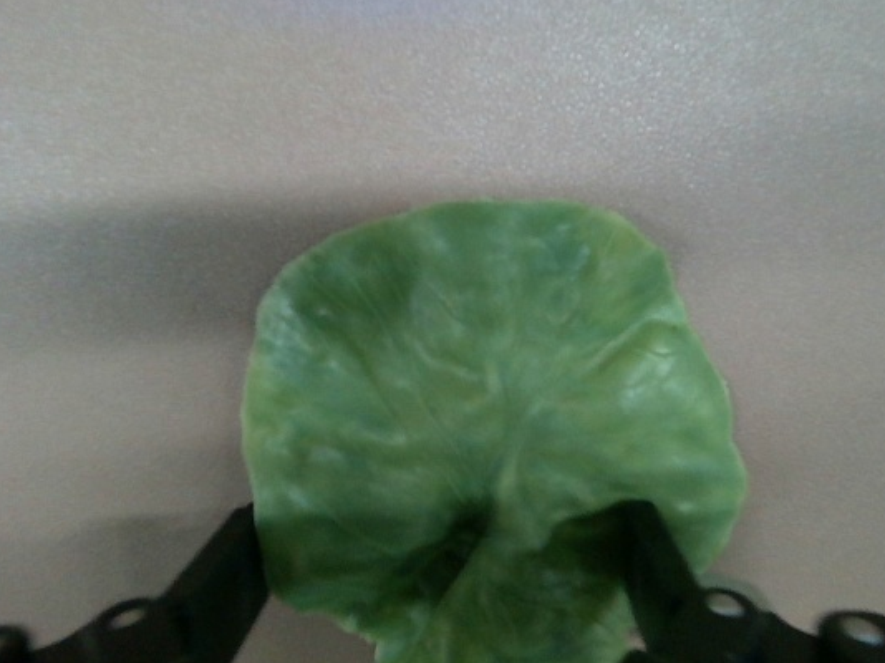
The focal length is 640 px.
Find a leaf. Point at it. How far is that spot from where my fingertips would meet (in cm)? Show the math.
Where the fingertips would meet: pixel (447, 517), depth ≈ 16.4 cm
Leaf: pixel (486, 383), depth ≈ 11.9 cm
Ahead = object depth - fingertip depth = 11.9 - 16.4 = -4.5 cm
Right of the fingertips ≈ 1.0 cm
Down from the fingertips ≈ -4.1 cm
Total distance = √(ahead² + right² + down²) = √((-4.5)² + 1.0² + (-4.1)²) = 6.2 cm
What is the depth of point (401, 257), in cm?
11.6
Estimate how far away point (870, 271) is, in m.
0.134
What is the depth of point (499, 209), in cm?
11.6
